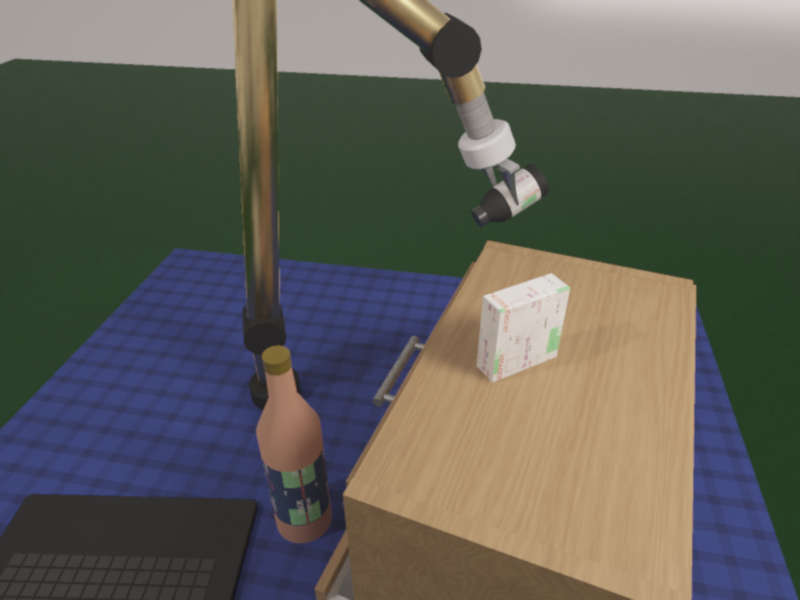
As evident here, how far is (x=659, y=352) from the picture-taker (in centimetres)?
59.1

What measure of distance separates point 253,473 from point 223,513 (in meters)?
0.080

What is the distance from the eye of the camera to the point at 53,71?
16.669 feet

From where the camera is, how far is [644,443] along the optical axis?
0.498m

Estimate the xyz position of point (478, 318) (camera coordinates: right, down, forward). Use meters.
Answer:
(0.085, 0.020, 0.638)

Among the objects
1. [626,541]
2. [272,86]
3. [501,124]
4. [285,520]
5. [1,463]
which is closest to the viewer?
[626,541]

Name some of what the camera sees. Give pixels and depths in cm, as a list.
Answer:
- bottle (293, 454): 68.4 cm

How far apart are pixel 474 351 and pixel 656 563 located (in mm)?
248

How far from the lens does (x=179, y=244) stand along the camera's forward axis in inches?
107.33

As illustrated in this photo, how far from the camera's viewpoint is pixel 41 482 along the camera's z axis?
87.0cm

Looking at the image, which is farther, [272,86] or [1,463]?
[1,463]

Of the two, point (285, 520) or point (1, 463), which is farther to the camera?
point (1, 463)

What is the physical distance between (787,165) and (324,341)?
3.384 meters

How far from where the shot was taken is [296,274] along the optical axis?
1310 millimetres

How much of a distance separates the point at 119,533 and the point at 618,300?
0.704m

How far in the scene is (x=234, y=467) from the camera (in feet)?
2.917

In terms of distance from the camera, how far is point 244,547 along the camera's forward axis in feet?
2.533

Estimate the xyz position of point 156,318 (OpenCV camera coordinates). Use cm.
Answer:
(-48.8, 3.7, 118.5)
